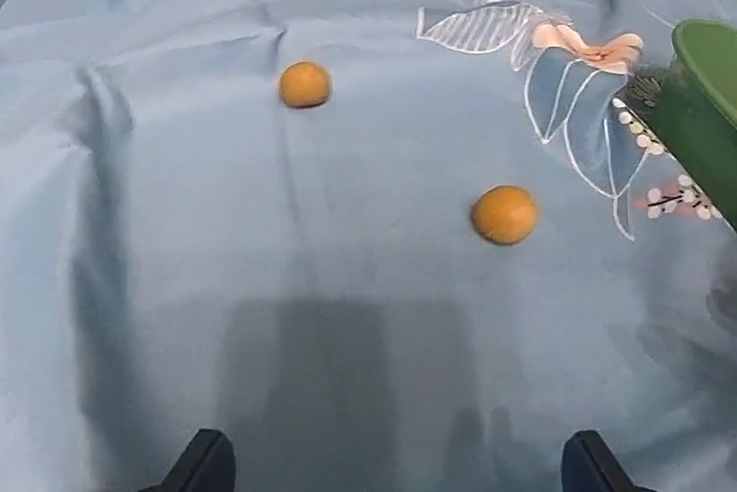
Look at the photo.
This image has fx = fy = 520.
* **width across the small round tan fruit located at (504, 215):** 2.8 cm
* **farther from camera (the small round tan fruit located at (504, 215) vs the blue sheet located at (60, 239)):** the small round tan fruit
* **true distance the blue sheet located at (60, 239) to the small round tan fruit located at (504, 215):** 17.7 cm
